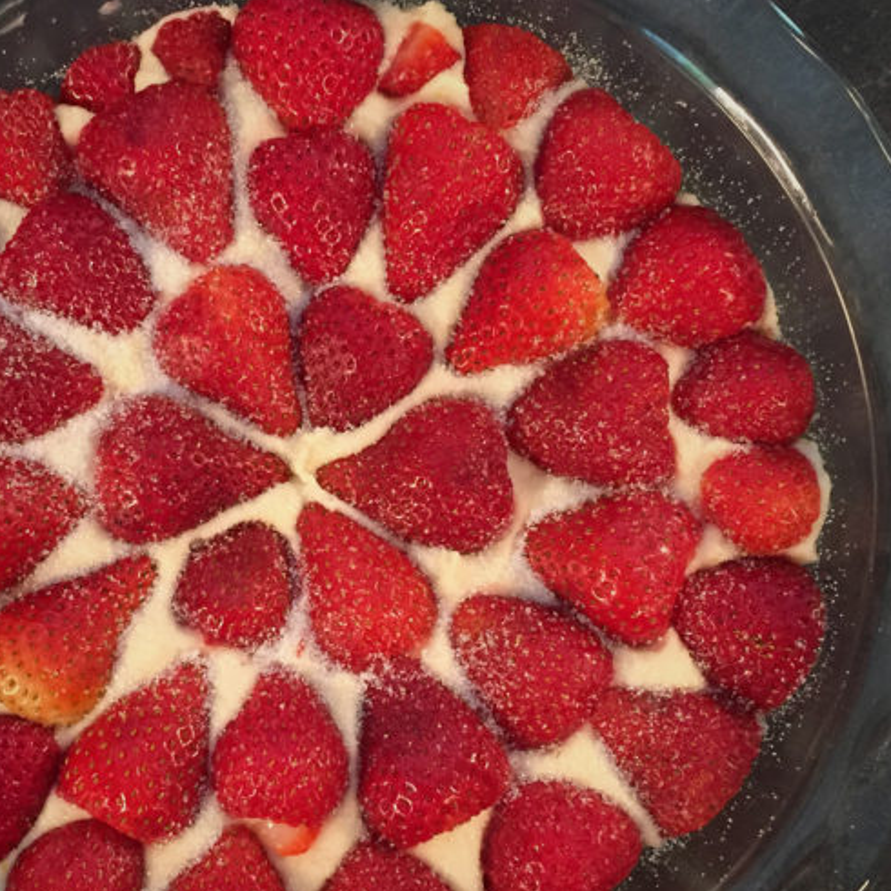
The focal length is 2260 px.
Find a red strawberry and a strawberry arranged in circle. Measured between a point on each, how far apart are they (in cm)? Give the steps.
Red strawberry: at (442, 195), depth ~ 46.0 cm
Strawberry arranged in circle: at (173, 471), depth ~ 46.0 cm
Offset in the image plane ~ 7.8 cm
Depth offset = 46.0 - 46.0 = 0.0 cm
Total distance = sqrt(offset in the image plane**2 + depth offset**2) = sqrt(7.8**2 + 0.0**2) = 7.8 cm
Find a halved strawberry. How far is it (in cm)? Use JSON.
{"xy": [433, 477], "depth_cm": 46.0}
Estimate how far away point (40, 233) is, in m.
0.46
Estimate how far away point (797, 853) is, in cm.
48.6
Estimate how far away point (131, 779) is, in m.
0.46
